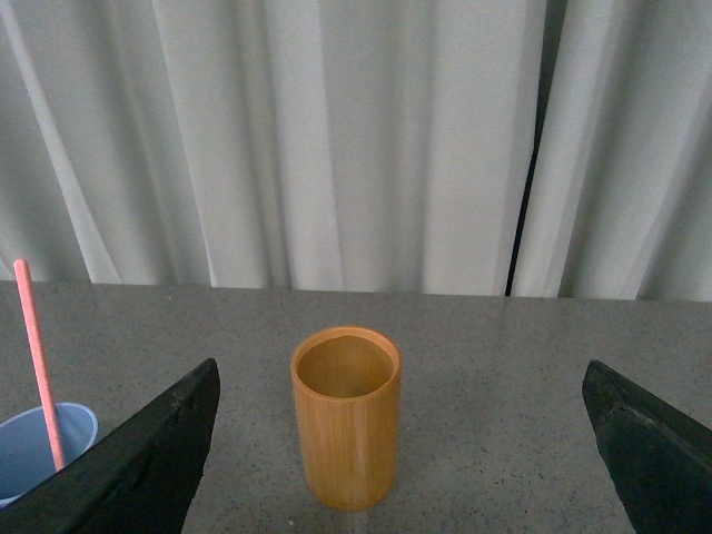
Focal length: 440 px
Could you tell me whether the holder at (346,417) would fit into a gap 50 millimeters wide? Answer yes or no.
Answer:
No
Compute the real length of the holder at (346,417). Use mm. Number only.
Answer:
149
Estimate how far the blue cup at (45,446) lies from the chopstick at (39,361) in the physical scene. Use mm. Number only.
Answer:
69
